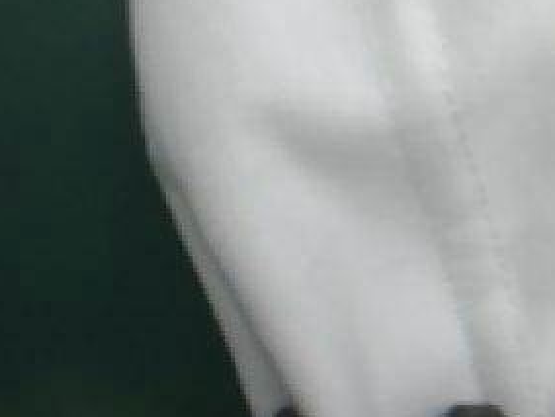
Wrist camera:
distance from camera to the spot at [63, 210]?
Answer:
129 mm.
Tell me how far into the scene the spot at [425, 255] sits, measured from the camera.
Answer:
124 mm.
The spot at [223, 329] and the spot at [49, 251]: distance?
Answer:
25 mm.
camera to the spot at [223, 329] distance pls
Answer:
128 mm.
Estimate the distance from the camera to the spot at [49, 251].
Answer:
130 mm.
